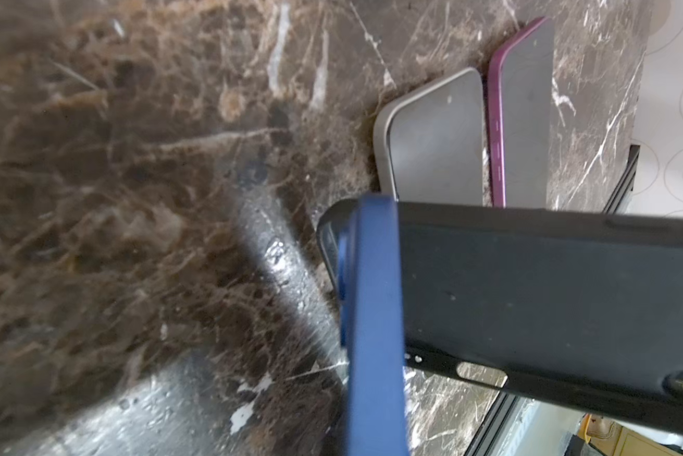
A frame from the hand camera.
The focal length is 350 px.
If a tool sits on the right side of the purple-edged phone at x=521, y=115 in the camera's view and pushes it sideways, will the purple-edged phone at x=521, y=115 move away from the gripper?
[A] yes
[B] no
B

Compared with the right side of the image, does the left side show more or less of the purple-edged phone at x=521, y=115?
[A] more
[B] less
B

